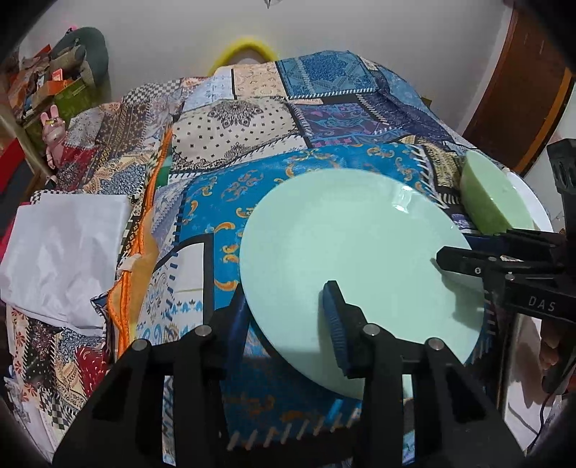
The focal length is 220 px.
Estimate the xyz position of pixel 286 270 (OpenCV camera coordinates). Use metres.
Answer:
(-0.002, 0.021, 0.124)

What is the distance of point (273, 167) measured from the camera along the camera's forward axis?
201 millimetres

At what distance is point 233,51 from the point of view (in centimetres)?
94.0

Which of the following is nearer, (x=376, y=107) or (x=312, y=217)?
(x=312, y=217)

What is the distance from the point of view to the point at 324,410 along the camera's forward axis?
0.097 m

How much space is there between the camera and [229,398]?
0.305 ft

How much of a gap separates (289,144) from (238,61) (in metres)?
1.186

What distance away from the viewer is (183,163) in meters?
0.332

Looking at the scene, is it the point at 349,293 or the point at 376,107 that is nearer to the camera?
the point at 349,293

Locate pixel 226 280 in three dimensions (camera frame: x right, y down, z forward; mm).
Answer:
(-40, 30, 135)

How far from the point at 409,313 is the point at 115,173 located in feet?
1.952

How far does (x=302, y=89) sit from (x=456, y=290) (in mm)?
567

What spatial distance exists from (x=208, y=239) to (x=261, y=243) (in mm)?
47

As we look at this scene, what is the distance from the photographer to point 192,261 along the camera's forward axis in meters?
0.142

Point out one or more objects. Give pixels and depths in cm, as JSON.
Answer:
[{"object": "mint-green plate", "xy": [345, 259], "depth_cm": 14.1}, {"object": "patchwork cloth", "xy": [252, 118], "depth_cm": 36.9}]

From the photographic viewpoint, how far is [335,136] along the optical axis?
11.66 inches

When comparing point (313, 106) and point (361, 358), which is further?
point (313, 106)

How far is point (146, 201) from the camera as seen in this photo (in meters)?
0.304
